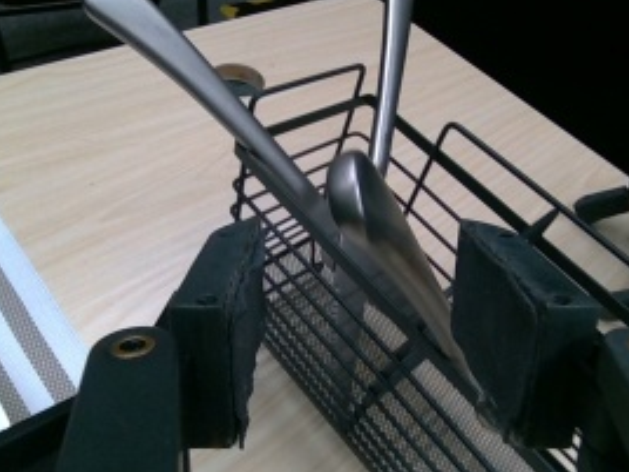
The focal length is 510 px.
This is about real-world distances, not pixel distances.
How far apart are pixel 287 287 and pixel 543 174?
26.4cm

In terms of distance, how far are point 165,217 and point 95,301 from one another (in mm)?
74

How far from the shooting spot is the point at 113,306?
0.292m

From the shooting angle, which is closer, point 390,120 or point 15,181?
point 390,120

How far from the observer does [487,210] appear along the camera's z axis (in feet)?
1.302

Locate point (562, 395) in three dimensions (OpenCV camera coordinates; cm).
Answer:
(3.7, 2.4, 7.6)

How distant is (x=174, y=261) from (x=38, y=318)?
8.1cm

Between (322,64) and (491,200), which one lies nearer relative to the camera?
(491,200)

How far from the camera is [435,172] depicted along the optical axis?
0.414 meters

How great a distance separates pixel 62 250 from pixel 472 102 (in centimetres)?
38.3

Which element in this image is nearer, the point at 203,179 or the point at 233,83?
the point at 203,179

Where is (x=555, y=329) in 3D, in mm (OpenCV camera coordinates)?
(35, 14, 73)

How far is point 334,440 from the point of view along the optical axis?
26.8 cm

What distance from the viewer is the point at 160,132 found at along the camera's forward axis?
1.273ft

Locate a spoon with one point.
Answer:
(386, 243)

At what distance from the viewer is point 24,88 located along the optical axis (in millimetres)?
393

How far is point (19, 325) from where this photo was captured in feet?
0.901

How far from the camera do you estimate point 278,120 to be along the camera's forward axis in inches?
16.60
